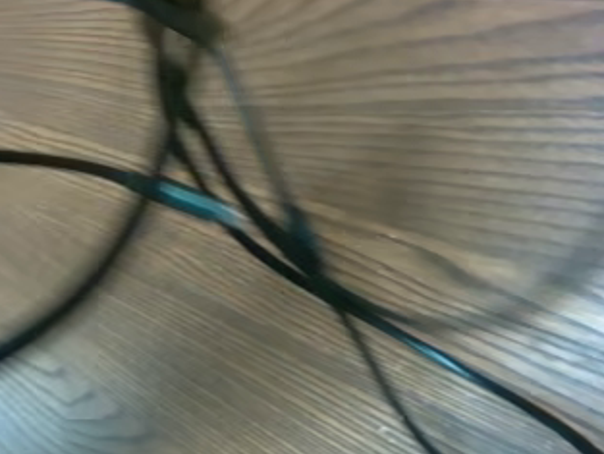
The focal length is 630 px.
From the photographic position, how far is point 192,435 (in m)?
0.362

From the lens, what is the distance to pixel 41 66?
525mm

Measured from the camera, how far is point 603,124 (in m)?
0.288

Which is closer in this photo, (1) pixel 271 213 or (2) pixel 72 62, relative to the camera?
(1) pixel 271 213

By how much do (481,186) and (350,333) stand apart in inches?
3.74

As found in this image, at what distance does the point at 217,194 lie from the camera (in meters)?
0.390

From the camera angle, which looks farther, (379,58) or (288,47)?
(288,47)

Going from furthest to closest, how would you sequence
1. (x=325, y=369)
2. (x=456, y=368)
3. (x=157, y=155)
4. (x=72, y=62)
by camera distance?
1. (x=72, y=62)
2. (x=157, y=155)
3. (x=325, y=369)
4. (x=456, y=368)

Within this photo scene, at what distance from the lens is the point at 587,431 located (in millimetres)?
264

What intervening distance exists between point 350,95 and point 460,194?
87 mm

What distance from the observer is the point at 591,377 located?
0.879ft

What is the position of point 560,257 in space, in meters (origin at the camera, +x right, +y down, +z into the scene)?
(0.109, 0.014, 0.284)

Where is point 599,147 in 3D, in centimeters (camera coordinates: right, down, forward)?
(12.4, -3.3, 28.7)

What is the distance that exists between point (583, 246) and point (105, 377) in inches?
11.68

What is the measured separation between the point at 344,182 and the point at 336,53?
0.253 feet

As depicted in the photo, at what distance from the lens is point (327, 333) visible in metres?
0.331

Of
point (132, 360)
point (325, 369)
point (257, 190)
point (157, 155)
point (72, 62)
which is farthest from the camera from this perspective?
point (72, 62)

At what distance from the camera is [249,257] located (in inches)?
14.47

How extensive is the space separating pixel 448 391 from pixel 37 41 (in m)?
0.454

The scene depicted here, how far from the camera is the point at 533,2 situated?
12.43 inches

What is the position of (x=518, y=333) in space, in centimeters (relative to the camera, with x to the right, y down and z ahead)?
(9.3, 4.7, 28.5)

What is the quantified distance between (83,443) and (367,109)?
0.286 m

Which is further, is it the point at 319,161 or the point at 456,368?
the point at 319,161
